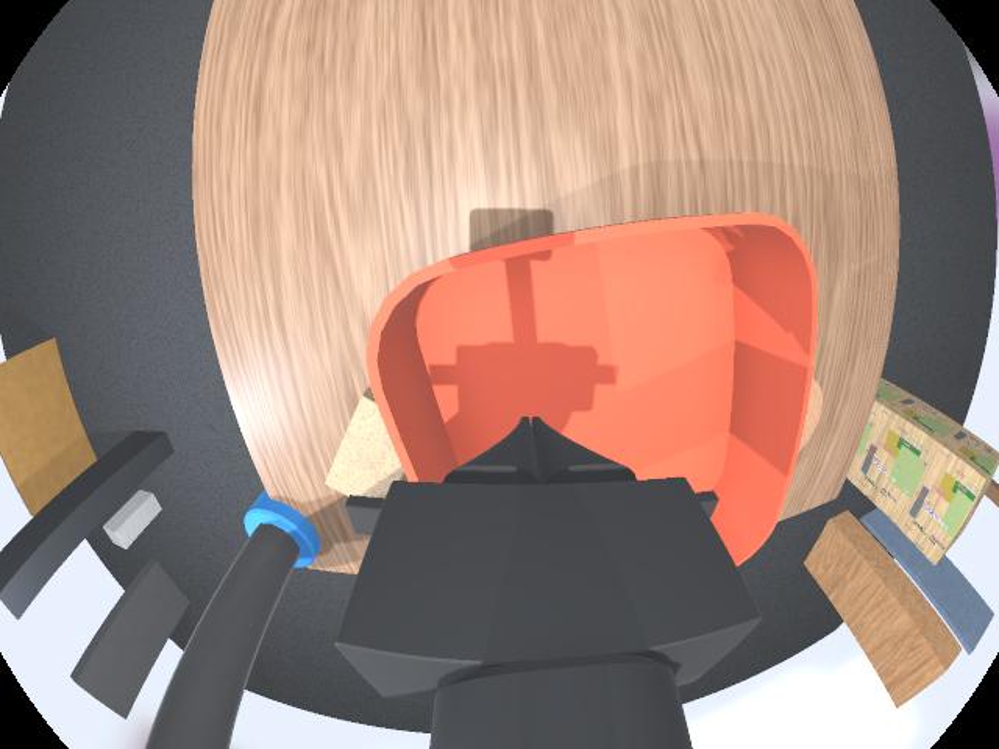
Please give the three-axis offset from the jaws to pixel (692,41). Measure in millimetres.
Answer:
right: 136, up: 260, forward: 120
Do I correct left or right to get aligned with the box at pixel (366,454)?
Answer:
left
Which ways, and how much each, should the gripper shift so its fingertips land on pixel (465,5), in millimetres?
Answer:
left: 39, up: 265, forward: 115
Do you know how far the fingertips are from the bin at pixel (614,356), in millimetres?
Answer:
124
How far above or below the gripper's pointing line is the box in the wrist camera image, in millimetres?
Answer:
down: 70
